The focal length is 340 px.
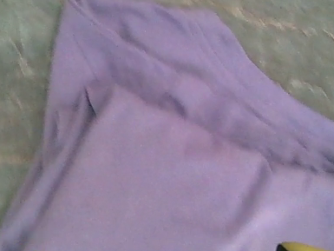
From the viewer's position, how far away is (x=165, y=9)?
0.633ft

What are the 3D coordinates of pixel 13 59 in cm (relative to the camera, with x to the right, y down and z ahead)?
(-7.6, -3.3, 16.7)

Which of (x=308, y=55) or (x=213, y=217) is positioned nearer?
(x=213, y=217)

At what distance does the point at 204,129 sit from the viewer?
218mm

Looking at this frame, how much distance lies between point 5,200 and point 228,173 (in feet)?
0.399

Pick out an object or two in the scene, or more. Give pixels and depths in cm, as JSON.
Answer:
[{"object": "cloth", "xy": [170, 213], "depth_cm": 18.2}]

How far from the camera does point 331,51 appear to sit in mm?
251

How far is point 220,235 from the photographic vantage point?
190mm

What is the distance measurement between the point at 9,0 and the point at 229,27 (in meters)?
0.125

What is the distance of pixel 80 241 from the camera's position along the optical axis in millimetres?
171

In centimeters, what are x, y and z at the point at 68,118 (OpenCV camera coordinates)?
(-5.3, -0.4, 18.1)

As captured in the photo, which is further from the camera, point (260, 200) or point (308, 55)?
point (308, 55)

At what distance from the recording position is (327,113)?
0.850 feet

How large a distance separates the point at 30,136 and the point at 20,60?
39 millimetres

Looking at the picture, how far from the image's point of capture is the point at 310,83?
0.811ft

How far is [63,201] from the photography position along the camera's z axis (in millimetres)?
170

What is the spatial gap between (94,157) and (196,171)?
2.18 inches

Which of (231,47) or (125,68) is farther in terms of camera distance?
(231,47)
